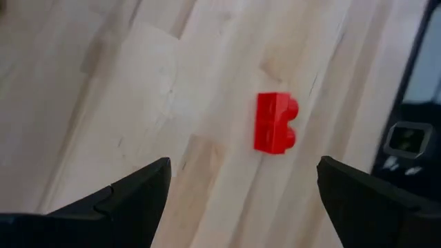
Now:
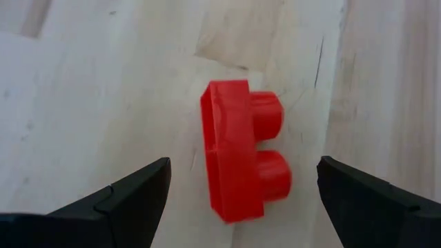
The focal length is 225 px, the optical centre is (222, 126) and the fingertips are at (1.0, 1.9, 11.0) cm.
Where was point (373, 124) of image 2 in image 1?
[327, 121]
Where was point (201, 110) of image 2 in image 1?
[257, 100]
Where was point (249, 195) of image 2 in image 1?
[281, 144]
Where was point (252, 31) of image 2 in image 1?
[287, 60]
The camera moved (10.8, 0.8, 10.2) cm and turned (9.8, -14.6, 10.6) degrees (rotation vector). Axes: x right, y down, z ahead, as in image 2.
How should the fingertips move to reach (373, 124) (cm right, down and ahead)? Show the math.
Same point in image 1: (327, 121)
Lens distortion: small
Without the rotation = (327, 121) rotated by (-9.8, 14.6, -10.6) degrees = (409, 133)
Disparity in x = 409 - 373 = 36 px
Pixels from centre = 409 - 222 = 187 px
Depth = (focal length · move right - pixels from centre · move ahead) / disparity = (225 · 10.8 - 187 · 10.2) / 36 = (2430 - 1907.4) / 36 = 522.6 / 36 = 14.5 cm
Right of the camera ≈ 9.9 cm
Down from the camera ≈ -0.2 cm
Offset = (right, down, depth) - fingertips = (9.9, -0.2, 14.5) - (1.0, 1.9, 11.0) = (8.9, -2.1, 3.5) cm
Between the fingers? no
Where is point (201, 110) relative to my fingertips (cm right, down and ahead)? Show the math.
Same point in image 1: (257, 100)
Lens distortion: small
Without the rotation = (257, 100) rotated by (-9.8, 14.6, -10.6) degrees = (317, 126)
Disparity in x = 317 - 201 = 116 px
Pixels from centre = 317 - 222 = 95 px
Depth = (focal length · move right - pixels from centre · move ahead) / disparity = (225 · 10.8 - 95 · 10.2) / 116 = (2430 - 969) / 116 = 1461 / 116 = 12.6 cm
Right of the camera = (x - centre x) · depth / focal length = (201 - 222) · 12.6 / 225 = -1.2 cm
Down from the camera = (y - centre y) · depth / focal length = (110 - 126) · 12.6 / 225 = -0.9 cm
Offset = (right, down, depth) - fingertips = (-1.2, -0.9, 12.6) - (1.0, 1.9, 11.0) = (-2.2, -2.8, 1.6) cm
Between the fingers? no
